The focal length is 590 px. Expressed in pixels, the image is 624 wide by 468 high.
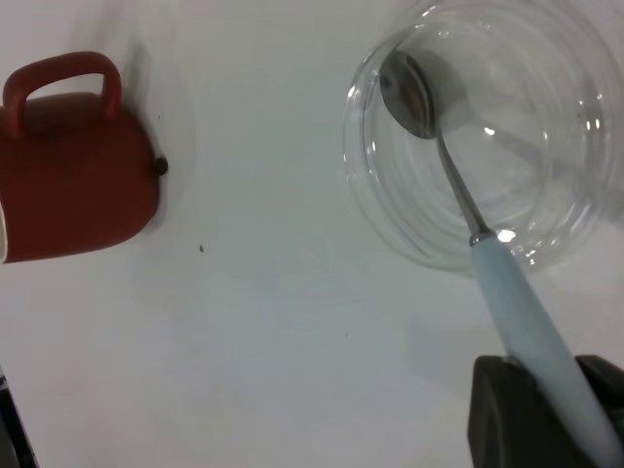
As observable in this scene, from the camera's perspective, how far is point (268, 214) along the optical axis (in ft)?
0.88

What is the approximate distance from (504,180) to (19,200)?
23.7cm

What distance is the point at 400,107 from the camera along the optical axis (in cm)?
19.2

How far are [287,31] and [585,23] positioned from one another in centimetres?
11.2

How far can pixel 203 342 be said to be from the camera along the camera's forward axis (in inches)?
13.73

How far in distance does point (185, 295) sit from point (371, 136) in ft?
0.59

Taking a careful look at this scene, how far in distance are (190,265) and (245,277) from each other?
51mm

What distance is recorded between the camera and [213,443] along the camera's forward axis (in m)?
0.38

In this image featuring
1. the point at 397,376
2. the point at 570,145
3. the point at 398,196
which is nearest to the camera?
the point at 570,145

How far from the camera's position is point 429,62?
18.7cm

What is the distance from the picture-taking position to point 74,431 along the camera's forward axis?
0.60 m

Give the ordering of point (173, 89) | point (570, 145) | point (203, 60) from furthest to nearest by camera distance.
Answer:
point (173, 89) → point (203, 60) → point (570, 145)

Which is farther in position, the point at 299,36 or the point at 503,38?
the point at 299,36

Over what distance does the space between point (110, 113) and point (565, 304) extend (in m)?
0.26

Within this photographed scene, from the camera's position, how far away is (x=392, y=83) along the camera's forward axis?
19.3cm

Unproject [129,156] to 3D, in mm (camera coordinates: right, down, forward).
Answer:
(-100, -46, 334)

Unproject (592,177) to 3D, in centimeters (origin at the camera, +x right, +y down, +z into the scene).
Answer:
(7.6, -1.6, 16.0)

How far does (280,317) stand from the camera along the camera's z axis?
0.28 metres

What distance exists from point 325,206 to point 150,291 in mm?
185

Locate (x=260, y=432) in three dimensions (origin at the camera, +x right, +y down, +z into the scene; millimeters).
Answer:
(-25, 106, 327)

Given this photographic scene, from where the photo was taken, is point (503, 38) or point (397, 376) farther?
point (397, 376)

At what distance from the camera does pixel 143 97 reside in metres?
0.32

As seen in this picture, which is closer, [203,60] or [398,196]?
[398,196]
